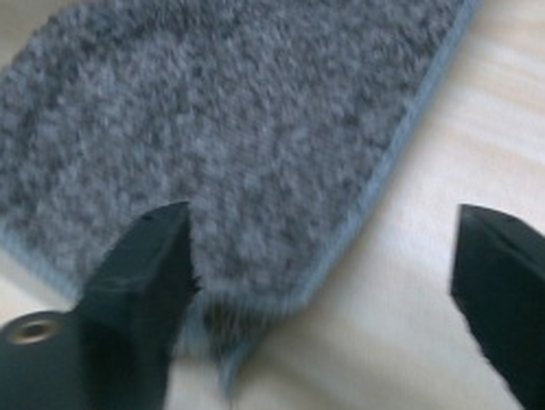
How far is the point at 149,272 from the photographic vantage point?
2.86 inches

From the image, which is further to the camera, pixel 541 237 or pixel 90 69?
pixel 90 69

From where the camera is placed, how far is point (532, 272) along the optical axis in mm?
72

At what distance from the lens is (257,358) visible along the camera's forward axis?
0.454ft

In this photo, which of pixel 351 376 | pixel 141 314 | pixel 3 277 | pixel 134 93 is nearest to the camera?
pixel 141 314

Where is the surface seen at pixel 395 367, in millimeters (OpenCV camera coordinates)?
(35, 46, 133)

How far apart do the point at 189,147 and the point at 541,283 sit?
0.411ft

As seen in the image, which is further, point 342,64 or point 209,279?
point 342,64

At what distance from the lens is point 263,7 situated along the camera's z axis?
19.9 centimetres

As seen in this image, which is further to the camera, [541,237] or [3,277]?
[3,277]

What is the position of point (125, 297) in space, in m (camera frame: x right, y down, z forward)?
(-0.021, 0.013, 0.067)

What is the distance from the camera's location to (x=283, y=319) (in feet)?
0.470

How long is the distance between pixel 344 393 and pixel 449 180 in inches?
3.06

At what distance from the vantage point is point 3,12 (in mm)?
231

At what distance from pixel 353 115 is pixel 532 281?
104 millimetres

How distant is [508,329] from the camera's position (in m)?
0.079

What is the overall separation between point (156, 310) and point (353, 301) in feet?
0.267

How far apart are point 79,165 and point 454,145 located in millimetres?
132

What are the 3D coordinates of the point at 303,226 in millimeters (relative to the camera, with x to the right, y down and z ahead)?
(10, 7, 147)

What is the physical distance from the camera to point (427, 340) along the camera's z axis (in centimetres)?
13.5

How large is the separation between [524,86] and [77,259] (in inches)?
6.63

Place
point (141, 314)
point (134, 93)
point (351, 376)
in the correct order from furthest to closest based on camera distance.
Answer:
point (134, 93)
point (351, 376)
point (141, 314)

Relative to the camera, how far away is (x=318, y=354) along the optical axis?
0.449ft
